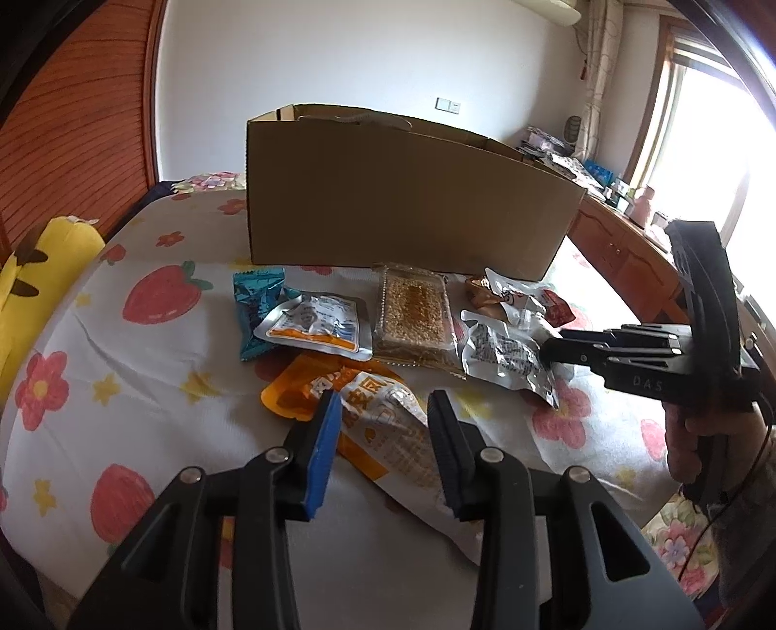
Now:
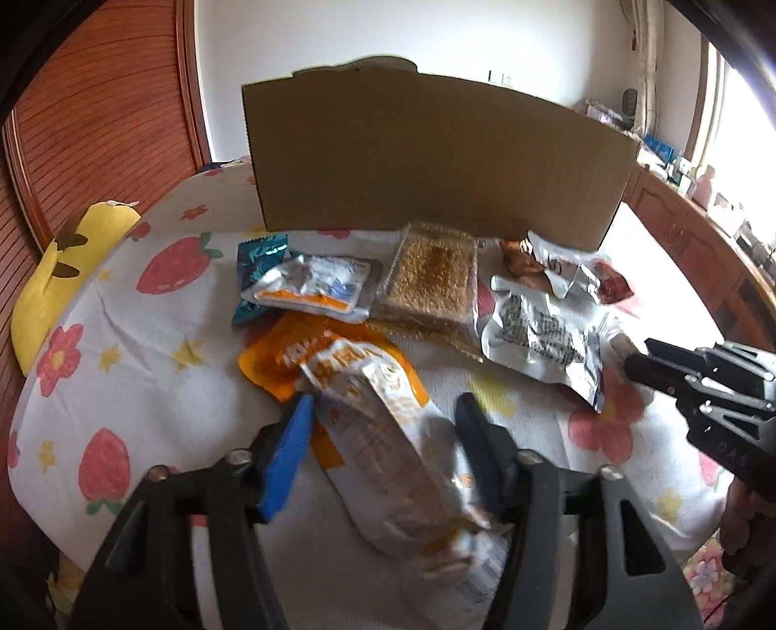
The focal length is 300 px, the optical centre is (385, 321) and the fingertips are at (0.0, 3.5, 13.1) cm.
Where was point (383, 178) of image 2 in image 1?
[365, 222]
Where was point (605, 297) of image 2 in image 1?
[551, 321]
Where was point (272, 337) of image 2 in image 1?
[290, 372]
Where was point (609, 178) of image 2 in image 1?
[555, 218]
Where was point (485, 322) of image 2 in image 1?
[462, 347]
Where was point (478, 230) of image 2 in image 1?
[440, 265]
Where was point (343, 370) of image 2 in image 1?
[374, 395]
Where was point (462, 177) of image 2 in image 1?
[432, 222]
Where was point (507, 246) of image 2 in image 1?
[471, 283]
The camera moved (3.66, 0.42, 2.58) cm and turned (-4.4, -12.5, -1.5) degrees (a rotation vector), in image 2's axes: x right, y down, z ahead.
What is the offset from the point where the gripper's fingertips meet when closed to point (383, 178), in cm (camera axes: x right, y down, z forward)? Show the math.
Same point in image 1: (365, 222)
Lens distortion: small
With the camera's turn undone = (365, 222) rotated by (4.4, 12.5, 1.5) degrees = (434, 195)
Shift in x = 434 - 383 = 51 px
Pixels from centre = 434 - 385 = 49 px
Depth = (focal length * move right - pixels from centre * move ahead) / shift = (300 * 3.66 - 49 * 2.58) / 51 = (1098 - 126.42) / 51 = 971.58 / 51 = 19.1 cm
Right of the camera: about -0.2 cm
Down from the camera: about -10.0 cm
From the fingertips = (right, down, depth) - fingertips = (-0.2, -10.0, 19.1) - (0.0, 3.5, 13.1) = (-0.2, -13.5, 6.0) cm
Between the fingers? no
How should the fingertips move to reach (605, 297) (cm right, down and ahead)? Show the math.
Same point in image 1: (551, 321)
Lens distortion: too large to triangulate
Depth: about 17.4 cm
Right of the camera: about 16.0 cm
Down from the camera: about -1.8 cm
From the fingertips = (right, down, depth) - fingertips = (16.0, -1.8, 17.4) - (0.0, 3.5, 13.1) = (16.0, -5.3, 4.3) cm
Between the fingers? no
